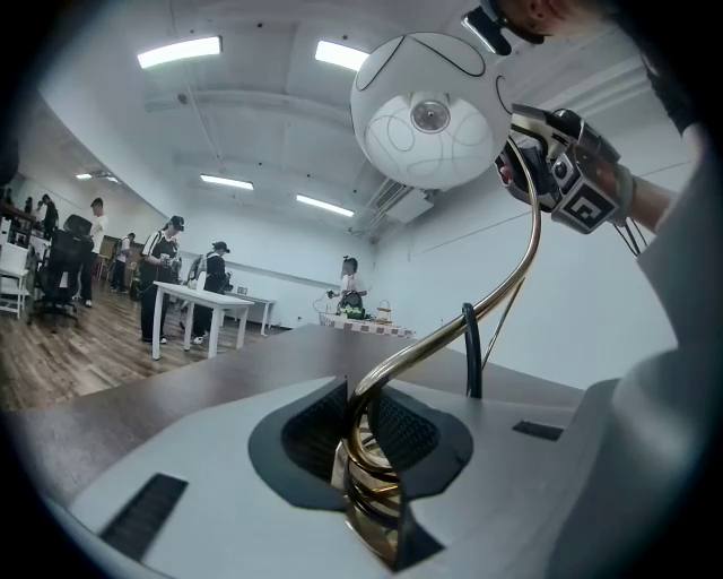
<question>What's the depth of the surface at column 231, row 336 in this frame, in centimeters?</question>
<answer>That's 247 centimeters.</answer>
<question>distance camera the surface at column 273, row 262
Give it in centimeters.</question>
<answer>408 centimeters or so.</answer>
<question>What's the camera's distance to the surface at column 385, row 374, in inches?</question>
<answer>It's 4 inches away.</answer>
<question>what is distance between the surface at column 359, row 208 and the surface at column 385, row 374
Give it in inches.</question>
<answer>About 169 inches, straight-line.</answer>
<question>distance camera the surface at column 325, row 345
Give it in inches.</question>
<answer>23 inches from the camera.</answer>
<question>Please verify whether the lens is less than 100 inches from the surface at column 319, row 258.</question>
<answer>nope</answer>
